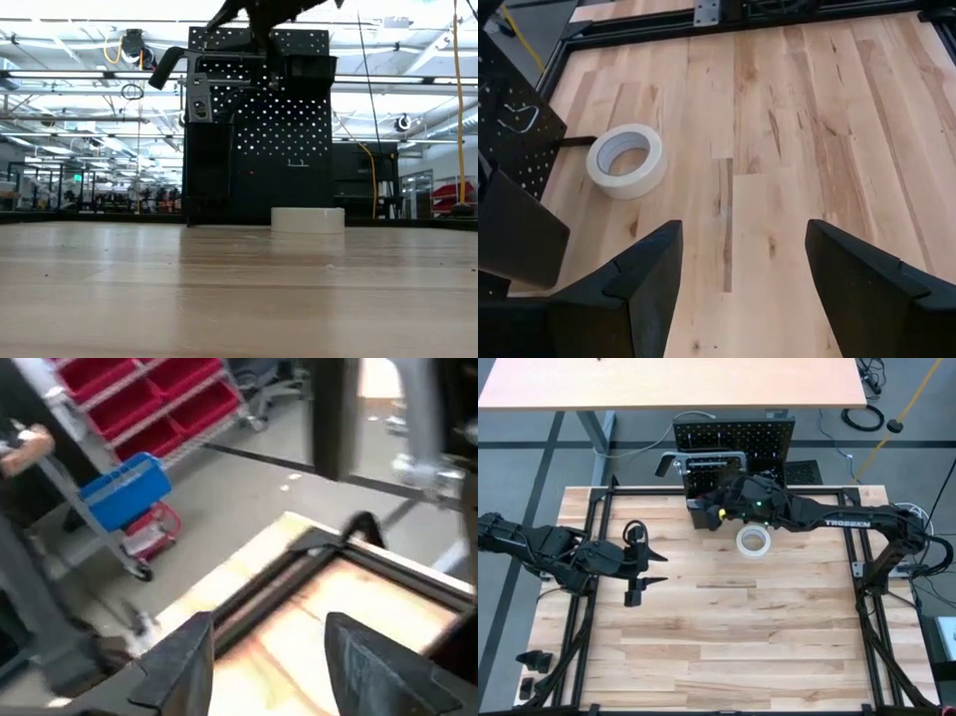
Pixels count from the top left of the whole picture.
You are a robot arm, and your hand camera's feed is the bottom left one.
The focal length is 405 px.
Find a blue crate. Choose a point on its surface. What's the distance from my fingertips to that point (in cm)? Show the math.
Where the fingertips would meet: pixel (272, 625), depth ≈ 10.9 cm
Blue crate: pixel (125, 488), depth ≈ 245.1 cm
Forward = object depth - fingertip depth = 245.1 - 10.9 = 234.2 cm
Right of the fingertips ≈ -66.5 cm
Down from the fingertips ≈ -43.5 cm
Total distance = √(forward² + right² + down²) = √(234.2² + (-66.5)² + (-43.5)²) = 247.3 cm
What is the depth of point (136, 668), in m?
0.071
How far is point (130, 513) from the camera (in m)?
2.507
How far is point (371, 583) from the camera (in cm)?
53.8
